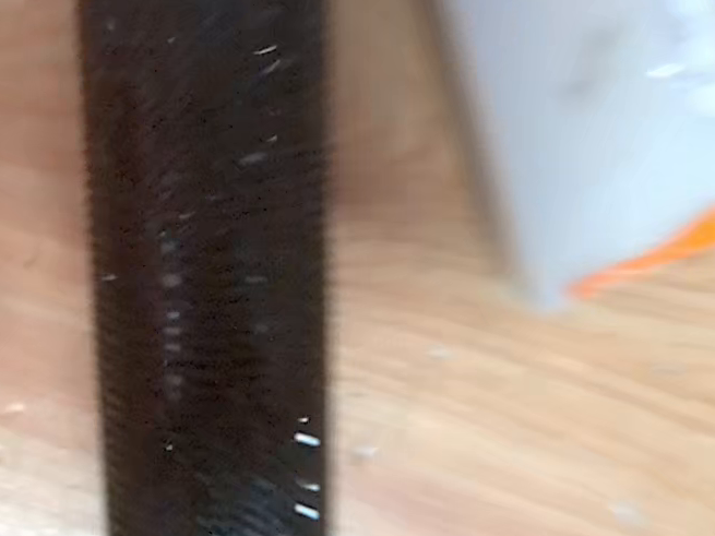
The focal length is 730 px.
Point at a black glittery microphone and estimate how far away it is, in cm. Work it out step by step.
Pixel: (205, 250)
Opposite edges: (94, 282), (328, 279)
Size in pixels = sqrt((328 - 94)**2 + (282 - 279)**2) = 234 px
True size ~ 3.5 cm
Distance from the camera = focal length * true size / size in pixels = 730 * 3.5 / 234 = 10.9 cm
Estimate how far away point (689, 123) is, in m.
0.132
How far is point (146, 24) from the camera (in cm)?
9.9
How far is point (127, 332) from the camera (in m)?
0.107
